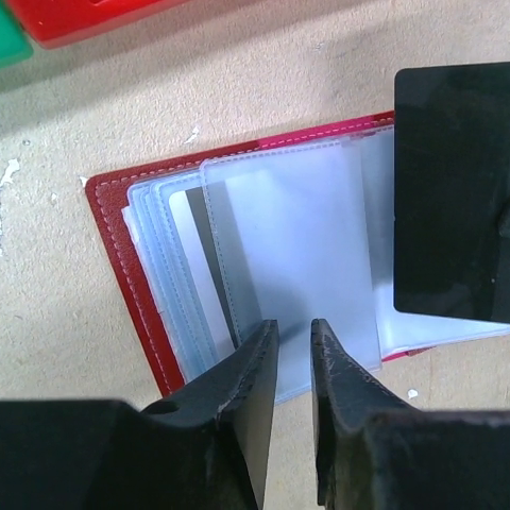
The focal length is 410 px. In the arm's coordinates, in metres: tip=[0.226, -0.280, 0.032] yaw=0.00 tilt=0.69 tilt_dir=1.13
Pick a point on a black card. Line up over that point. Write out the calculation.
Black card: pixel (487, 132)
Where the gripper would land: (289, 322)
Gap right in the image ≈ 0.051 m
Gap up in the image ≈ 0.067 m
Image right, in the arm's axes = (cos(yaw), sin(yaw)) = (cos(0.00), sin(0.00)) = (1.000, 0.000)
Image up, in the arm's axes = (-sin(yaw), cos(yaw)) = (0.000, 1.000)
Move = gap right × image right + gap up × image up = 0.051 × (1.000, 0.000) + 0.067 × (0.000, 1.000) = (0.051, 0.067) m
Target = tip + move = (0.226, -0.280) + (0.051, 0.067) = (0.277, -0.213) m
Distance to move = √(0.051² + 0.067²) = 0.084 m
Lined up to begin with (within 0.02 m)? 0.084 ≥ 0.02, so no
